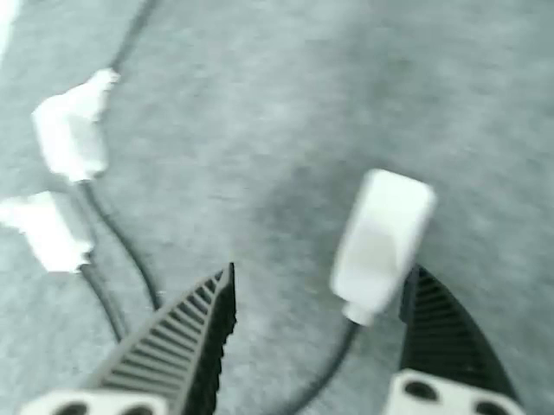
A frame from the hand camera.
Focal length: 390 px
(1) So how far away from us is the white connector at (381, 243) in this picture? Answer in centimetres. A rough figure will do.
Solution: about 13 centimetres
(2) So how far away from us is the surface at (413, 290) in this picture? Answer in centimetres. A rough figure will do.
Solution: about 11 centimetres
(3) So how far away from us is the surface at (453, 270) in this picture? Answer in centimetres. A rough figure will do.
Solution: about 14 centimetres
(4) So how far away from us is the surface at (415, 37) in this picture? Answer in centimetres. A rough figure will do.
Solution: about 14 centimetres
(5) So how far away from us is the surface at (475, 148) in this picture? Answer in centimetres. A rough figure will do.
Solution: about 14 centimetres
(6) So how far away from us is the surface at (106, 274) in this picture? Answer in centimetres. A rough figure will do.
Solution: about 20 centimetres
